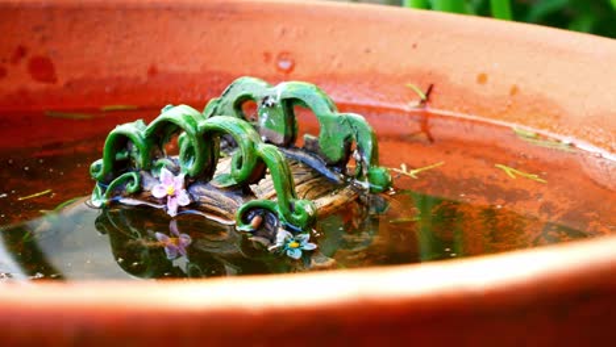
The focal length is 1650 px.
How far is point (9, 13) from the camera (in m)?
0.65
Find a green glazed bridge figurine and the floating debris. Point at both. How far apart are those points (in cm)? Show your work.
Green glazed bridge figurine: at (245, 162), depth ≈ 52.9 cm
Floating debris: at (541, 139), depth ≈ 62.4 cm
Offset across the image ≈ 10.9 cm
Depth offset = 62.4 − 52.9 = 9.5 cm
Straight-line distance = √(offset across the image² + depth offset²) = √(10.9² + 9.5²) = 14.5 cm
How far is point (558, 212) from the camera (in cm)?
55.3
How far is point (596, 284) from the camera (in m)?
0.37
